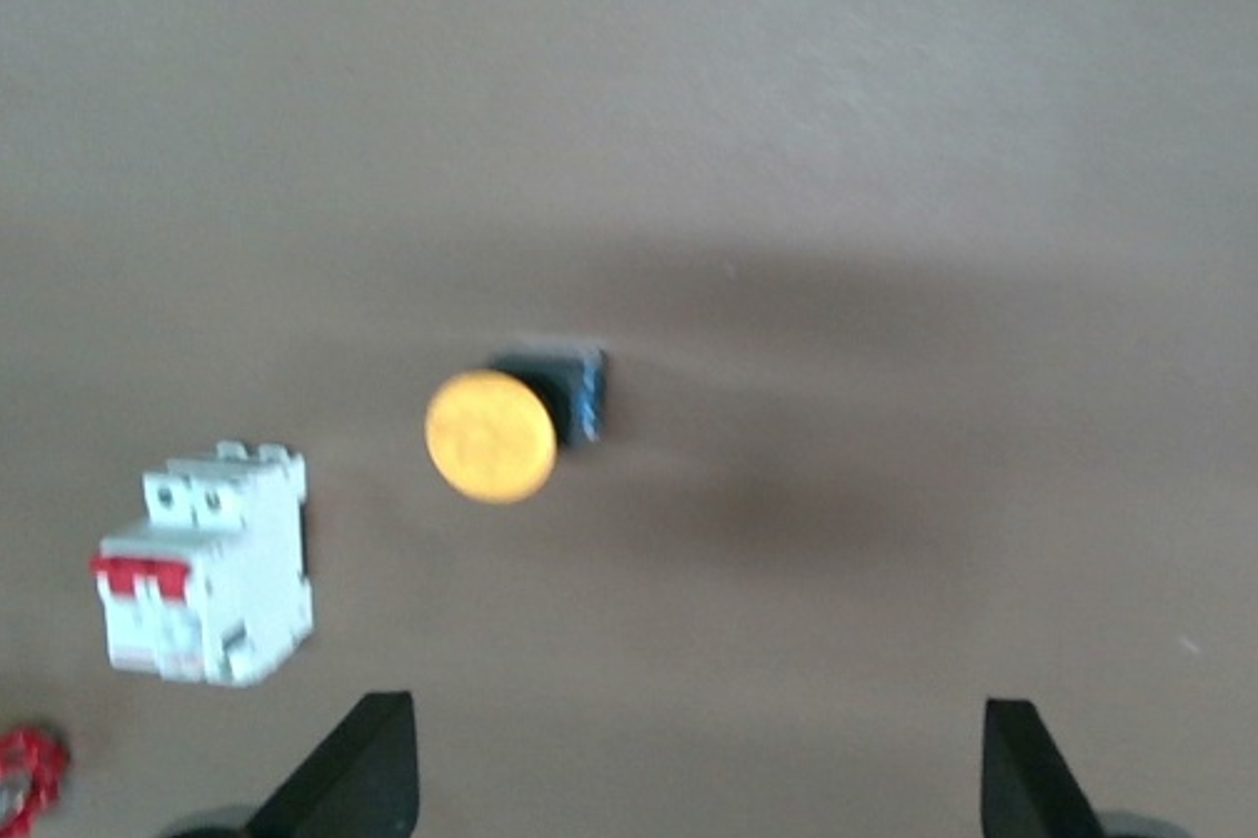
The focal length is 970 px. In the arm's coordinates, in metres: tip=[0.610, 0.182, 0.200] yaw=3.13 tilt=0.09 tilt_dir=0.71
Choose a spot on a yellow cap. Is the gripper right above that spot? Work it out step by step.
Yellow cap: pixel (492, 432)
Going straight down, the gripper lands at: (776, 435)
Offset right in the picture ≈ -0.079 m
Offset up in the picture ≈ 0.021 m
Picture right, in the arm's axes = (cos(yaw), sin(yaw)) = (cos(3.13), sin(3.13)) = (-1.000, 0.012)
Picture up, in the arm's axes = (-sin(yaw), cos(yaw)) = (-0.012, -1.000)
Move = offset right × picture right + offset up × picture up = -0.079 × (-1.000, 0.012) + 0.021 × (-0.012, -1.000) = (0.079, -0.022) m
Target = tip + move = (0.610, 0.182) + (0.079, -0.022) = (0.689, 0.160) m
Distance to move = √(0.079² + (-0.022)²) = 0.082 m
Lined up (within 0.02 m)? 0.082 ≥ 0.02, so no
